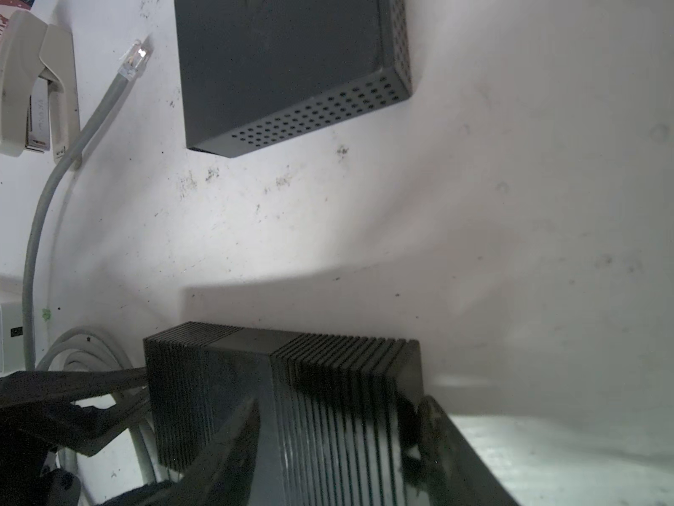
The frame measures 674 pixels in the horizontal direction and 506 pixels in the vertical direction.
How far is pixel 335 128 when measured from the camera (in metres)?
0.125

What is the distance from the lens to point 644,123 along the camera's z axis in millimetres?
80

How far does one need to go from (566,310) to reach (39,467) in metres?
0.263

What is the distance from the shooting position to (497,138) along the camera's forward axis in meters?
0.097

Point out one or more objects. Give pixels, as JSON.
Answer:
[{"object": "clear plug", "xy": [134, 59]}, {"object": "grey cable", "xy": [39, 210]}]

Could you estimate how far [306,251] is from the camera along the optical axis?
0.135 m

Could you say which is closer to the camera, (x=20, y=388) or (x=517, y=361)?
(x=517, y=361)

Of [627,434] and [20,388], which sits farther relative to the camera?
[20,388]

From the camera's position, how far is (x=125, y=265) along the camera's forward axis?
0.691 feet

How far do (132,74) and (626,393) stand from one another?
0.281 m

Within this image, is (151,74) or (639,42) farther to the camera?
(151,74)

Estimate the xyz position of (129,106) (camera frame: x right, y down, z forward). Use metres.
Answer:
(-0.147, -0.097, 0.199)

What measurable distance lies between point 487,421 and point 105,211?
277 millimetres

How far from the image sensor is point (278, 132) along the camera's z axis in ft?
0.416

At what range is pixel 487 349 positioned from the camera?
0.102 metres

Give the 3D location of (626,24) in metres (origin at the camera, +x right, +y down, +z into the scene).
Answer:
(0.083, -0.062, 0.080)

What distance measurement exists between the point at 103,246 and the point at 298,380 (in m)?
0.214

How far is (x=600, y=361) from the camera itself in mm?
88
